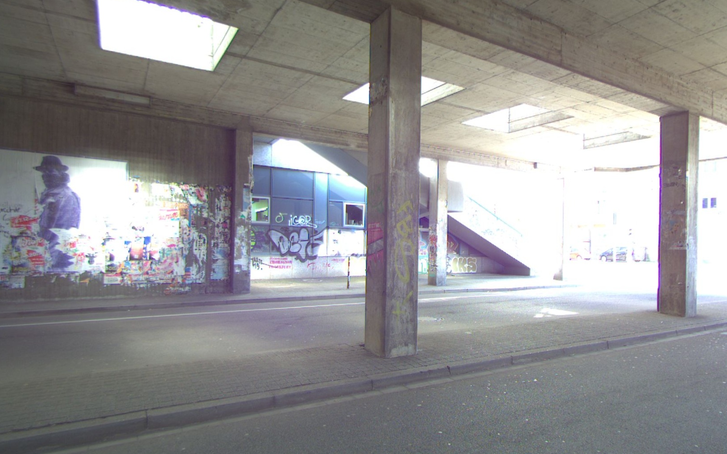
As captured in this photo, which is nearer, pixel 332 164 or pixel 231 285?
pixel 231 285

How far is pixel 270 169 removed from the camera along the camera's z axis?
656 inches

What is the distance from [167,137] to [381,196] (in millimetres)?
8698

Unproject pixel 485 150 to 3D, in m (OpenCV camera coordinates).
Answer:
(4.71, -2.84, 16.89)

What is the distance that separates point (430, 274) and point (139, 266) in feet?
30.4

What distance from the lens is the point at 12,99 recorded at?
10.4 meters

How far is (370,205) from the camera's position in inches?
215

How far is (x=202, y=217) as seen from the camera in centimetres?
1221

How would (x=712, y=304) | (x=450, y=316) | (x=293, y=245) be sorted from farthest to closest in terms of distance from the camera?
(x=293, y=245)
(x=712, y=304)
(x=450, y=316)

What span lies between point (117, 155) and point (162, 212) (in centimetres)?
166

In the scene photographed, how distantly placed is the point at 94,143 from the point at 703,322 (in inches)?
542

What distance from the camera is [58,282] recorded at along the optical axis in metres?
10.7

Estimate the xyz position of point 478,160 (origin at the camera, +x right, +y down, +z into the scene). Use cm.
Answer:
(448, -248, 1690)

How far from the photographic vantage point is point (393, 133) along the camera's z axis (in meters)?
5.28

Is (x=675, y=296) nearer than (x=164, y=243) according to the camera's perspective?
Yes

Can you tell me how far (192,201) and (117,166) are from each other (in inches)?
74.5

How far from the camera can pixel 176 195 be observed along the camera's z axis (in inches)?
470

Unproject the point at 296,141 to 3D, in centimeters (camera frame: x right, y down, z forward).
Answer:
(-256, -313, 1709)

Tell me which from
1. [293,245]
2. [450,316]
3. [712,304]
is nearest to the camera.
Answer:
[450,316]

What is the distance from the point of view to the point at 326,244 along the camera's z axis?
17.7 m

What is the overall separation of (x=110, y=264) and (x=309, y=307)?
17.2 ft

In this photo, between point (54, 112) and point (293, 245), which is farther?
point (293, 245)

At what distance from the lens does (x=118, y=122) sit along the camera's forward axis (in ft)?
37.1
